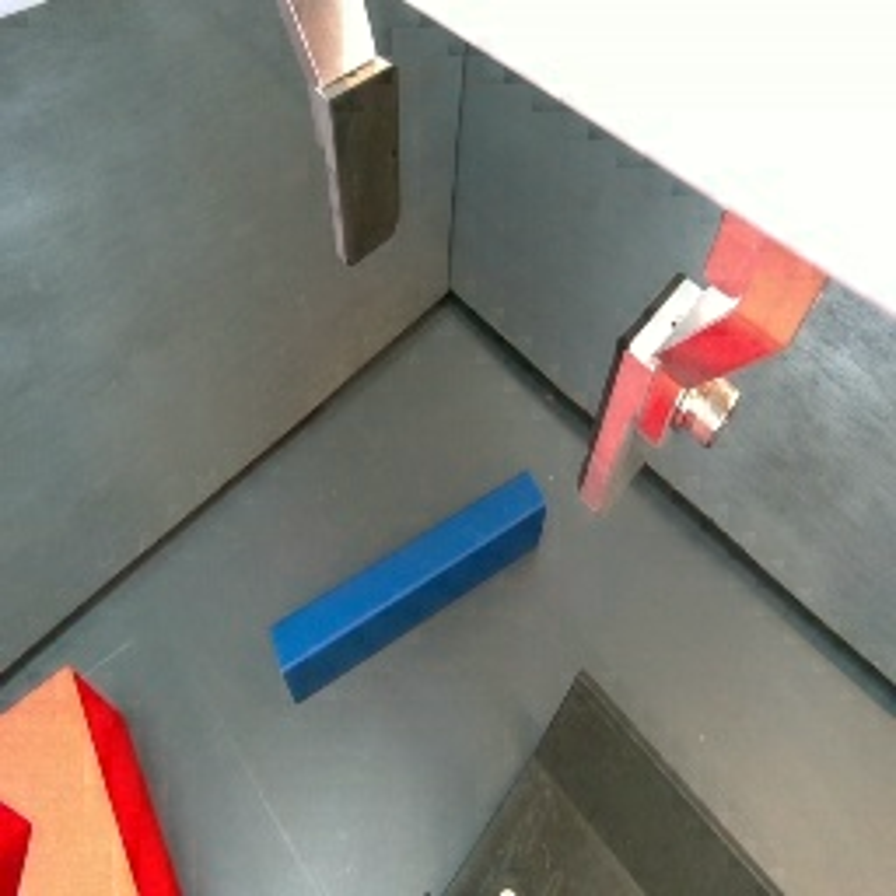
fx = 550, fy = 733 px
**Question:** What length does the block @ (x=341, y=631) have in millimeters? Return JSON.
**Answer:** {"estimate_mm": 146}

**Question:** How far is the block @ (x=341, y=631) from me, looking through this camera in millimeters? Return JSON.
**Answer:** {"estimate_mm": 263}

